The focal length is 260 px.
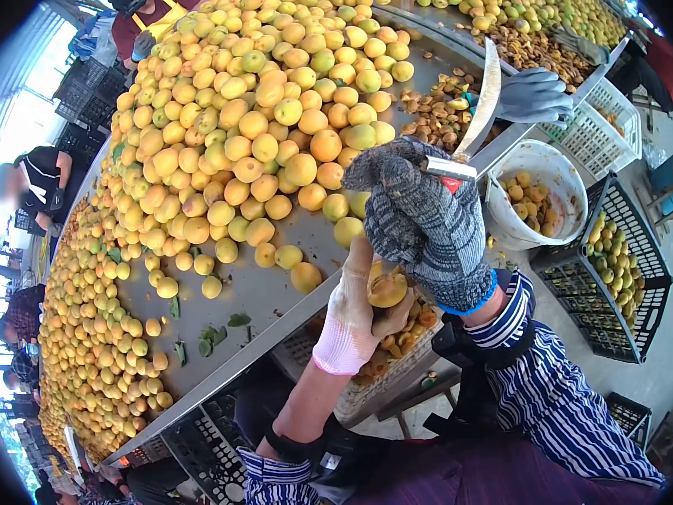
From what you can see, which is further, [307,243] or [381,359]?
[381,359]

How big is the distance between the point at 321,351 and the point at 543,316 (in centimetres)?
79.5

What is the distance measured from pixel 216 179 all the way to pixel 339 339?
0.384 m

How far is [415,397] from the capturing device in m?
0.658

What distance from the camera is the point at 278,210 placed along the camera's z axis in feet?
1.328

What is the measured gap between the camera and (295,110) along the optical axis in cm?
35.0

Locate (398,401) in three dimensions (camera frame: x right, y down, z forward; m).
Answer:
(0.184, 0.446, 0.668)

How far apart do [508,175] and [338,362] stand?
756 mm

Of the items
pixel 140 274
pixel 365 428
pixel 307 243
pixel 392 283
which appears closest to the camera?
pixel 392 283

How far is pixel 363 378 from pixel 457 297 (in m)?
0.630

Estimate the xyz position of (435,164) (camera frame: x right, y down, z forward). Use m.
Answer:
(0.049, -0.044, 0.117)

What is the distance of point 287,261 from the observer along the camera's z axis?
378mm

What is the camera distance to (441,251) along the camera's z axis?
0.444ft

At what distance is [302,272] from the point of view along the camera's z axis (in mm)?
363

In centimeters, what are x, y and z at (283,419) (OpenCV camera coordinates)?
(-6.0, 18.1, 23.4)

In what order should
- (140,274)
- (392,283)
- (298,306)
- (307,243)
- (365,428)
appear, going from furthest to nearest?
(365,428)
(140,274)
(307,243)
(298,306)
(392,283)

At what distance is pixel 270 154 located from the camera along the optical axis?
14.25 inches

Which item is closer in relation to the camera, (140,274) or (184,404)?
(184,404)

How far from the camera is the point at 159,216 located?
16.98 inches

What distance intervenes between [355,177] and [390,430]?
0.825 m

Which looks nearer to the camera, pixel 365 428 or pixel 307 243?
pixel 307 243

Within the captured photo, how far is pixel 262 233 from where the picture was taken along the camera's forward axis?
39.8 centimetres

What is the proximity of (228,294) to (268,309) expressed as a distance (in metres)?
0.088
